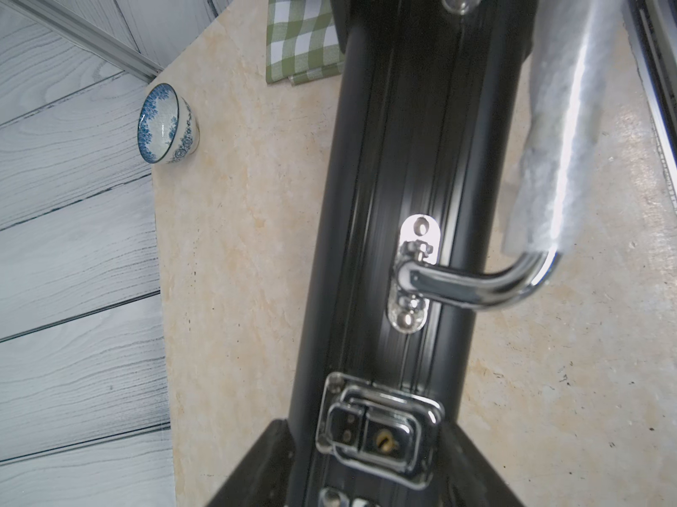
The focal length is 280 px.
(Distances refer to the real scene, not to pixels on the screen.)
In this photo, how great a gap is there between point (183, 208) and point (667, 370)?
24.32 inches

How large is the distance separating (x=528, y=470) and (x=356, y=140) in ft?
0.970

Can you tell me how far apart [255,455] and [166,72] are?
0.684 m

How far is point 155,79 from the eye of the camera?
58.8 centimetres

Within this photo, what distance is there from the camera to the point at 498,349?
9.83 inches

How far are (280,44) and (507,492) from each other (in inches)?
18.68

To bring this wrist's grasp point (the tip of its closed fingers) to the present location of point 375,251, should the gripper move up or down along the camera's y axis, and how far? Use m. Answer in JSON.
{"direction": "up", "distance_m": 0.056}

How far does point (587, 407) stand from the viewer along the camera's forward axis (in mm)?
213

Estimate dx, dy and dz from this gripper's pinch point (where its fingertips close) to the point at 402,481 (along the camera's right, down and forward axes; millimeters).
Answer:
(14, 9, -11)

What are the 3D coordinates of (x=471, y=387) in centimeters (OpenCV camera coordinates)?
(12.7, 12.0, 25.7)

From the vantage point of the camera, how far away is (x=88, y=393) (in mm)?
451

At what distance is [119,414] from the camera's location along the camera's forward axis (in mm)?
470

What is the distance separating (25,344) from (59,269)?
0.107m

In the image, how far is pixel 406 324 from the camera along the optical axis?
8.5cm

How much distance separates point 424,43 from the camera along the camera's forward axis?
90 millimetres

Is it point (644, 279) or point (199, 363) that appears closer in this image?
point (644, 279)

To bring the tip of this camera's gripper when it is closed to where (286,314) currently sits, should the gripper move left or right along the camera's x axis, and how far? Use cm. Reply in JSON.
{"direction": "left", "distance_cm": 7.2}

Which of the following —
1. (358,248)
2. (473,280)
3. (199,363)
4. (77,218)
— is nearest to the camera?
(473,280)

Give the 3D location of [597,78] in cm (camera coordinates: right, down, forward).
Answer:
(5.7, -3.6, 6.1)

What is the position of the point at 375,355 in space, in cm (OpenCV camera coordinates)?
(1.2, 3.0, 8.7)

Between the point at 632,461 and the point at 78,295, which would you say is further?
the point at 78,295

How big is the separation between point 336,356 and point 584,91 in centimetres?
9.0

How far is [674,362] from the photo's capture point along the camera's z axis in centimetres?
19.1

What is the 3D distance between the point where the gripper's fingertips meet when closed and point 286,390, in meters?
0.303

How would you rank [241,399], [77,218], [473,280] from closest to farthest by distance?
[473,280], [241,399], [77,218]

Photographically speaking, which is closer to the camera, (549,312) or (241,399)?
(549,312)

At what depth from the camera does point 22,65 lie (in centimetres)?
49.1
